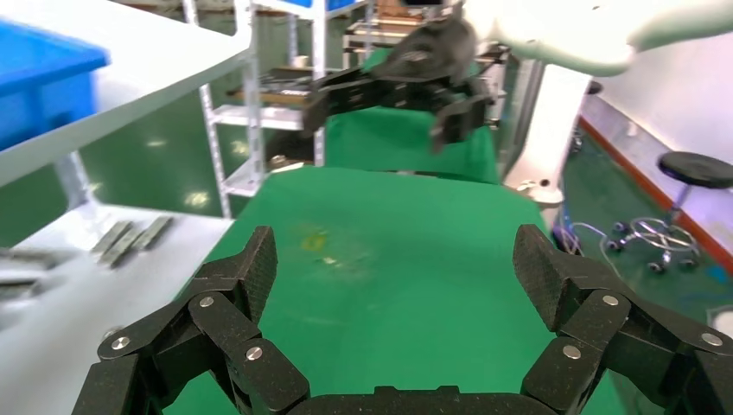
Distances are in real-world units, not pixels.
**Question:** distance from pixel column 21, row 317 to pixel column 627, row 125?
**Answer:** 3.77 m

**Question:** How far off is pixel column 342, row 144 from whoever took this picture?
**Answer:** 2.11 m

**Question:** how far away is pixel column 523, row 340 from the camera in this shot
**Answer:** 0.52 m

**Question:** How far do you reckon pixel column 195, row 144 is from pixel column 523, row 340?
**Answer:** 2.97 m

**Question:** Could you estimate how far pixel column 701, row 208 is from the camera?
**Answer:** 2.30 m

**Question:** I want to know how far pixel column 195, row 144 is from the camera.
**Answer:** 2.94 m

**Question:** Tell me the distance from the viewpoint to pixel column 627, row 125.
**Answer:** 3.07 m

